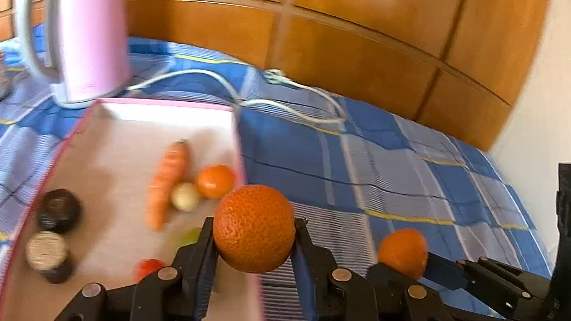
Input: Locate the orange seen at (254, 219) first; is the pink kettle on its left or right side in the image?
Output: left
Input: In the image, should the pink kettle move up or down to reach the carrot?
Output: down
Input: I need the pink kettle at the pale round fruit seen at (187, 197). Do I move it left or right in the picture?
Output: right
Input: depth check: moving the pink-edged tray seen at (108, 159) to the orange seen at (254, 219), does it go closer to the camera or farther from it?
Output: closer
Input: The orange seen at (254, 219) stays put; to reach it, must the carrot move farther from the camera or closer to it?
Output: closer
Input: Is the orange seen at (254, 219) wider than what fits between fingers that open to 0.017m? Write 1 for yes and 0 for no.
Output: 1
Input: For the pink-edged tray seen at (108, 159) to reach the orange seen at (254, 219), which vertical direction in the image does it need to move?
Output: down
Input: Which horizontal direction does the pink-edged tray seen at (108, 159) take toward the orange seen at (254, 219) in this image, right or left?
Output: right
